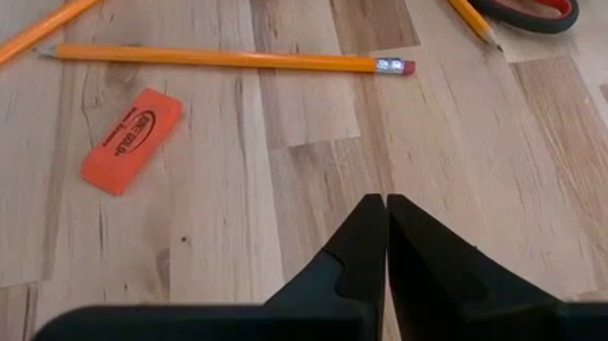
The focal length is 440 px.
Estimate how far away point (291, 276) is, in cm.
17.4
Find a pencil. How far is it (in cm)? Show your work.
Pixel: (67, 52)
Edges: (41, 50), (414, 67)
Size in pixels = √((414 - 41)² + (67 - 50)²) = 373 px
Actual size ≈ 18.6 cm
Depth = focal length × actual size / size in pixels = 440 × 18.6 / 373 = 21.9 cm
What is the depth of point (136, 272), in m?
0.170
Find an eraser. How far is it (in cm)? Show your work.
Pixel: (115, 160)
Edges: (96, 185), (166, 95)
Size in pixels = √((166 - 96)² + (185 - 95)²) = 114 px
Actual size ≈ 4.9 cm
Depth = focal length × actual size / size in pixels = 440 × 4.9 / 114 = 18.9 cm
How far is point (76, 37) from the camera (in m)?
0.223
